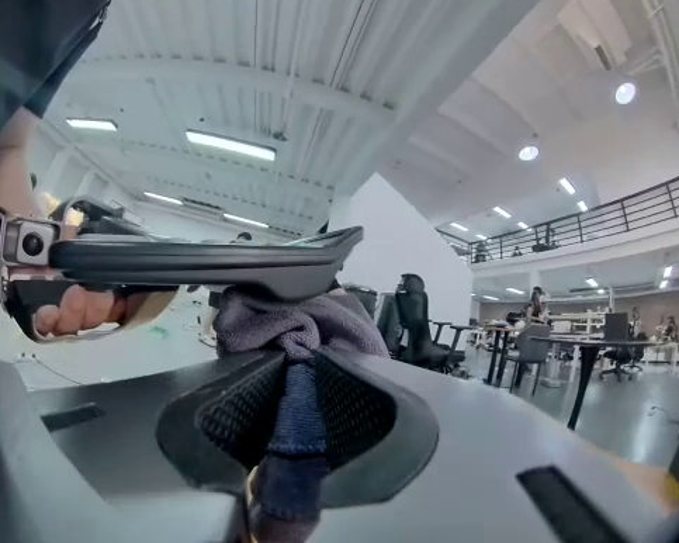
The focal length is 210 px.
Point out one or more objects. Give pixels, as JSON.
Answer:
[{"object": "cloth", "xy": [291, 314]}]

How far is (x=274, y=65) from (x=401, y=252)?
11.316 feet

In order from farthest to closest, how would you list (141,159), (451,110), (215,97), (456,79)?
(451,110)
(141,159)
(215,97)
(456,79)

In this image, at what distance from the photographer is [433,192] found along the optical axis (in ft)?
23.387

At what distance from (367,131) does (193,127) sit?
2.453 metres

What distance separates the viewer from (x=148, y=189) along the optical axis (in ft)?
12.683

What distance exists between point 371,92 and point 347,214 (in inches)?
77.08

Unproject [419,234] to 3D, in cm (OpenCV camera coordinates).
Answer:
(166.2, -73.8, 429.9)

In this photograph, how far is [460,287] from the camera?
4732 mm

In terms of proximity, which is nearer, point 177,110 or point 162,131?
point 177,110

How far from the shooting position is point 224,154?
9.291 feet

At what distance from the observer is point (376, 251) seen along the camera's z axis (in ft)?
11.963

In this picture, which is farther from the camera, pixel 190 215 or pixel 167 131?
pixel 190 215

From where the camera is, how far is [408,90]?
4.864ft

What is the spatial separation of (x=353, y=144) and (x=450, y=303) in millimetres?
3758

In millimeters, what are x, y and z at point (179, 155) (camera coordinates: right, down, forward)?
(-2862, -2077, 2819)

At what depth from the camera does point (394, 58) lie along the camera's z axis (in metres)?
1.239

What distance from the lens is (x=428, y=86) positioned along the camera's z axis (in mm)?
1261
